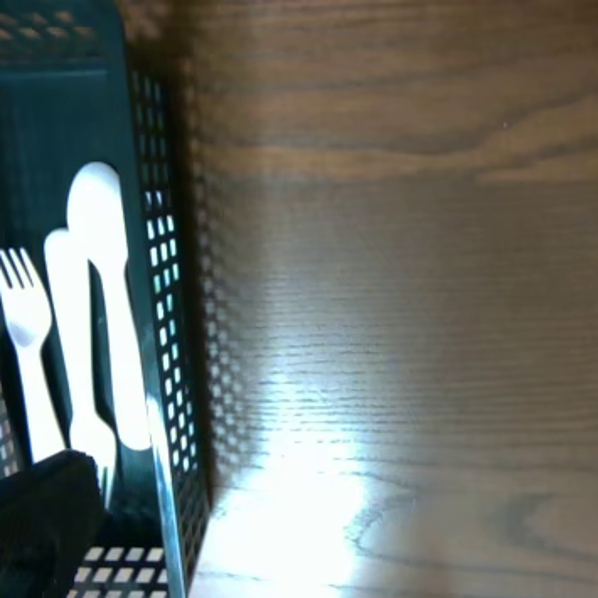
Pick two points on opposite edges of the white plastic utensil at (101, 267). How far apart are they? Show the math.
Physical size ≈ 15.3 cm
Edges: (89, 164), (122, 442)
Size in the image = √((122 − 89)² + (442 − 164)²) = 280 px
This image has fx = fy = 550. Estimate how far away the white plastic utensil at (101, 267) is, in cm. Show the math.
Distance from the camera = focal length × physical size ÷ size in the image = 550 × 15.3 ÷ 280 = 30.1 cm
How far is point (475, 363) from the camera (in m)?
0.303
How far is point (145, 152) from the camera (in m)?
0.230
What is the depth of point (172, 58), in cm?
27.2
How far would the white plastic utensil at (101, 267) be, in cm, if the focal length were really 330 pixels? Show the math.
Distance from the camera = focal length × physical size ÷ size in the image = 330 × 15.3 ÷ 280 = 18.0 cm
